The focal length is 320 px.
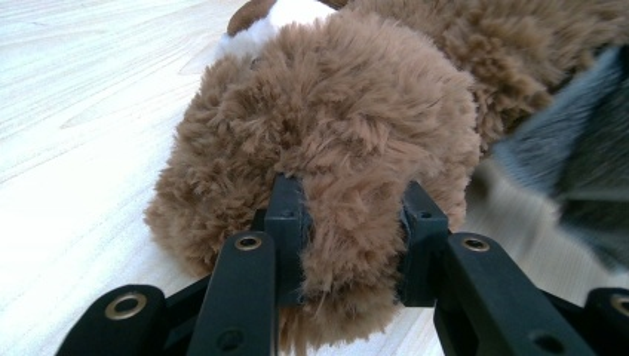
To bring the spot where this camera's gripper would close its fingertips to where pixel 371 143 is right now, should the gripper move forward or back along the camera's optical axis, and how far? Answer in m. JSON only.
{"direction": "back", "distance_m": 0.023}

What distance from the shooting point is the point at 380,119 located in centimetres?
9.4

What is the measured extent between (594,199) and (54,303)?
0.247m

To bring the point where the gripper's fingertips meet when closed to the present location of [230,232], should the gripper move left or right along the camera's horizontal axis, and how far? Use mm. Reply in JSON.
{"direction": "left", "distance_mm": 36}

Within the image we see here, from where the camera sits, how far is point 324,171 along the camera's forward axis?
91mm

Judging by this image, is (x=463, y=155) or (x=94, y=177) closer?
(x=463, y=155)

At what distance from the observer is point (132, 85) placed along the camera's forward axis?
7.69 inches

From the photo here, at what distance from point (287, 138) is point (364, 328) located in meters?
0.057

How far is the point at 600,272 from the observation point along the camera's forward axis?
0.787 feet

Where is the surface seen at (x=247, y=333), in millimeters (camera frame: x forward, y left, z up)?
(50, 10, -24)

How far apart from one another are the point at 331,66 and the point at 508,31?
81 mm

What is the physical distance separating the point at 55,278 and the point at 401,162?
0.156 m

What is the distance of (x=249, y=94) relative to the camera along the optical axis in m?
0.098

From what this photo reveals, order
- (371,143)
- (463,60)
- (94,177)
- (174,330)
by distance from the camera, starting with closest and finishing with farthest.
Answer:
(174,330), (371,143), (463,60), (94,177)

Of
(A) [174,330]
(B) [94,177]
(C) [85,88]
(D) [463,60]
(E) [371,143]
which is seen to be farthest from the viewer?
(C) [85,88]

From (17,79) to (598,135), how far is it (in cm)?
29.3

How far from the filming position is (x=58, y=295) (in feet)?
0.456

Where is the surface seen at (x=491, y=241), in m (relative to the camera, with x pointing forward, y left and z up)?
(0.073, -0.040, -0.014)

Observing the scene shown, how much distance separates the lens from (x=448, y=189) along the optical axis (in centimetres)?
10.6

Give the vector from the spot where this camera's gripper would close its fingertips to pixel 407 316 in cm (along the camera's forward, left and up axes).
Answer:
(6.7, -4.2, -7.0)

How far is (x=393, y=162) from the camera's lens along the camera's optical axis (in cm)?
9.2

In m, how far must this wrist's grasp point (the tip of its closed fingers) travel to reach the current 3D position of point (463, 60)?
0.087

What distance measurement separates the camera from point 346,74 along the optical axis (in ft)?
0.317

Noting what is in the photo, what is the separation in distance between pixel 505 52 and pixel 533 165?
0.062m

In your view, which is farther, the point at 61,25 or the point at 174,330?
the point at 61,25

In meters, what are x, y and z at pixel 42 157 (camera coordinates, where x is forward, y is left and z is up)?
(0.162, 0.138, 0.010)

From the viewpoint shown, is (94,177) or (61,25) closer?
(94,177)
